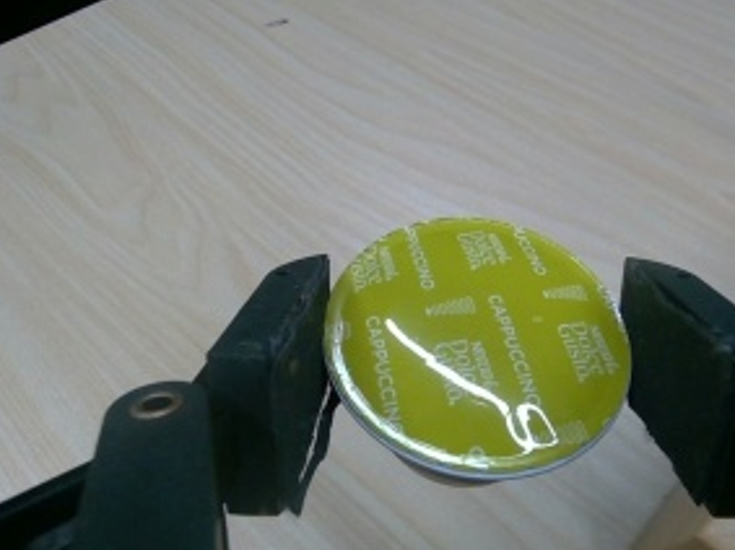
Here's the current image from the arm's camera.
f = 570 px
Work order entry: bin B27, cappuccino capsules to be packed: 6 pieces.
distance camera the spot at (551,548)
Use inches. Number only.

6.9

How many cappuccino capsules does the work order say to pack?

The work order says to pack 6 pieces.

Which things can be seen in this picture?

A yellow-green coffee capsule, two dark gripper jaws and a light wood-grain surface are in view.

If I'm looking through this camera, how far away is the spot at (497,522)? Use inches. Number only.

7.1

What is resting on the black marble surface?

The surface is pale wood grain, not black marble.

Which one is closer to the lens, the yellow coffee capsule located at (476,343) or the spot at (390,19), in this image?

yellow coffee capsule located at (476,343)

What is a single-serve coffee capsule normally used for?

It is put into a compatible coffee machine to brew one serving of a drink.

